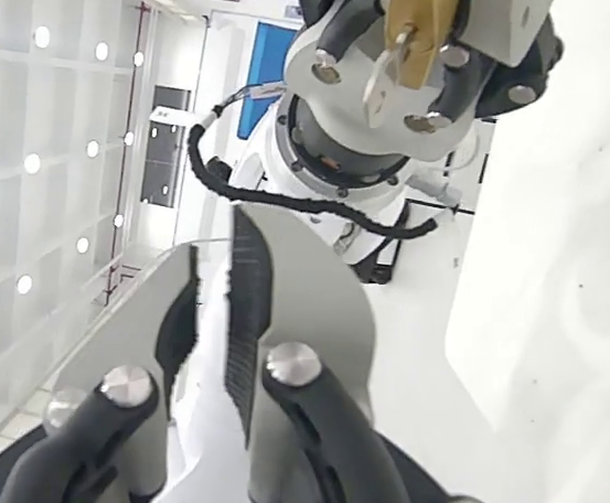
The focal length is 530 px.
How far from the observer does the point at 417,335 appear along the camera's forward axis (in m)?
2.939

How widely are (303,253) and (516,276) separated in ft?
1.465

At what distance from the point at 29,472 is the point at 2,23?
19.303 ft

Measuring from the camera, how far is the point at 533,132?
1.778ft

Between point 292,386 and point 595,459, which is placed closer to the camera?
point 292,386

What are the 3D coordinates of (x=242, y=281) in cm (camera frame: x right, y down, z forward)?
(-1.5, 0.7, 13.0)

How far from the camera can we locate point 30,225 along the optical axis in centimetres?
581.6

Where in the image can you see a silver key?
(383, 87)

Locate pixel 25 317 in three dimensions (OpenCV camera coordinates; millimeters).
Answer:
(-3451, 823, 6159)

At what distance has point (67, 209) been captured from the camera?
647.2 centimetres

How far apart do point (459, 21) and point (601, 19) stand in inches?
13.47

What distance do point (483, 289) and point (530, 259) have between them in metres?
0.092

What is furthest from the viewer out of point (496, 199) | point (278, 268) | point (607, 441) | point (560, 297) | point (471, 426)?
point (471, 426)

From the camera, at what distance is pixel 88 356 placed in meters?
0.097

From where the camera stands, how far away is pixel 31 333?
623.0 cm

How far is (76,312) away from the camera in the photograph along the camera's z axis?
704.8cm

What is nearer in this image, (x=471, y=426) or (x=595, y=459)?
(x=595, y=459)

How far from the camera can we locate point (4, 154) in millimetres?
5093
